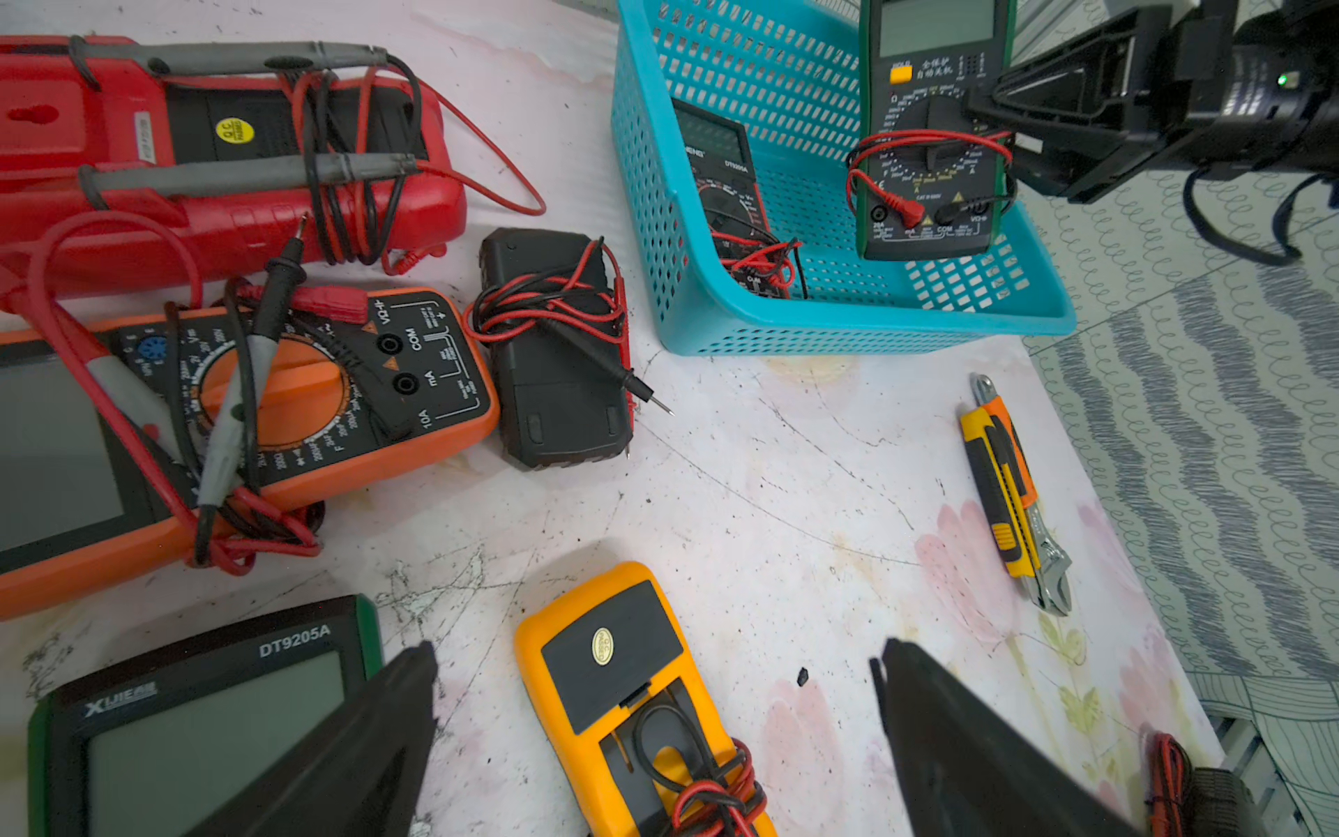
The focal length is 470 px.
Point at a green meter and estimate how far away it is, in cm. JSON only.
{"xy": [150, 739], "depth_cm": 14.3}
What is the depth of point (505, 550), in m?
0.230
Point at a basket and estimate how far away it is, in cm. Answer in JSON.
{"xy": [764, 65], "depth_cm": 37.7}
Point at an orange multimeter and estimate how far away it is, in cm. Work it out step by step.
Position in the image: (625, 710)
Endpoints: (553, 746), (697, 670)
Size in pixels = √((697 − 553)² + (746 − 670)²) = 163 px
Physical size ≈ 6.6 cm
Distance = focal length × physical size ÷ size in pixels = 470 × 6.6 ÷ 163 = 19.0 cm
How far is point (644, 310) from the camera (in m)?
0.321
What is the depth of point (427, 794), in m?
0.187
